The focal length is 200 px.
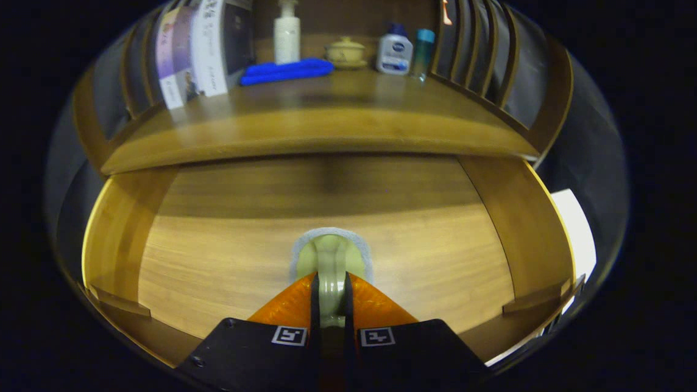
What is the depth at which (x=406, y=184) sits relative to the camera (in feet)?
0.85

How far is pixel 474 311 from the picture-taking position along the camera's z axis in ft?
0.48

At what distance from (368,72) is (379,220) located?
0.966 ft

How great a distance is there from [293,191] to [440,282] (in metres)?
0.21

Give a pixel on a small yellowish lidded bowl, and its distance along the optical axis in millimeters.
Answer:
(345, 52), 248 millimeters

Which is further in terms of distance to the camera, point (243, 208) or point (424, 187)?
point (424, 187)

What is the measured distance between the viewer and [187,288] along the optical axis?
0.14 metres

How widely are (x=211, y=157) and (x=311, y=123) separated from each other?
7.9cm

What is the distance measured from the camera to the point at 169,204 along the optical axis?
0.21 m

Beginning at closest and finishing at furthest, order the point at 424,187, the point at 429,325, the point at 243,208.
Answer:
the point at 429,325 → the point at 243,208 → the point at 424,187

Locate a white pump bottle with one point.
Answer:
(287,31)

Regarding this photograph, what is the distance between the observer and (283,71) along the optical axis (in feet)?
0.70

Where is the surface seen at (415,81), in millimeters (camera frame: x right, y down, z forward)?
(121, -230, 281)

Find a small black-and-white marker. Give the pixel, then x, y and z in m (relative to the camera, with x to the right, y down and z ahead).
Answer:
(289, 335), at (-0.023, 0.065, 0.059)

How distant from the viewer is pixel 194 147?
11.2 centimetres

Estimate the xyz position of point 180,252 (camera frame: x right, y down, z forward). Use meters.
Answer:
(-0.203, 0.079, 0.167)

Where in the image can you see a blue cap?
(396,30)

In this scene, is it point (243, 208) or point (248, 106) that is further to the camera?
point (243, 208)

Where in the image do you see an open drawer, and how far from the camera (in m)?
[217,262], 0.170 m

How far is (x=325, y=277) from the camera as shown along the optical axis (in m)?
0.13

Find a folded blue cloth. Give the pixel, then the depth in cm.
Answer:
[286, 70], 21.6 cm

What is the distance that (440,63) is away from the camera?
30.6 centimetres

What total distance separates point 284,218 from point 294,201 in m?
0.03
